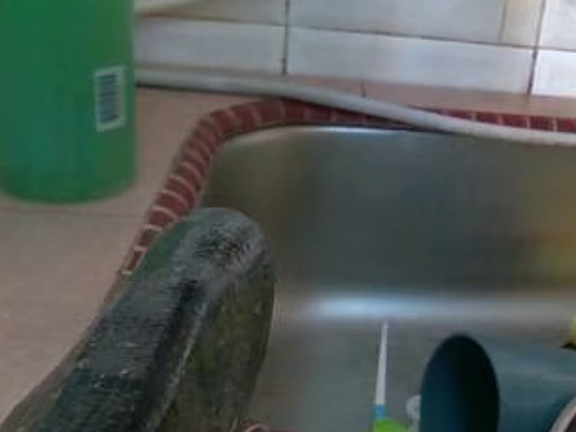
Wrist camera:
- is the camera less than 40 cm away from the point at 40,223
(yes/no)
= Yes.
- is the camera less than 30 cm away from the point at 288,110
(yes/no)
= No.
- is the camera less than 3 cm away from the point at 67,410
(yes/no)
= No.
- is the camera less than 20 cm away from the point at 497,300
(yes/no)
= No.
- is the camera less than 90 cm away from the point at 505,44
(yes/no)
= Yes.
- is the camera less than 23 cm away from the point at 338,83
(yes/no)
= No.
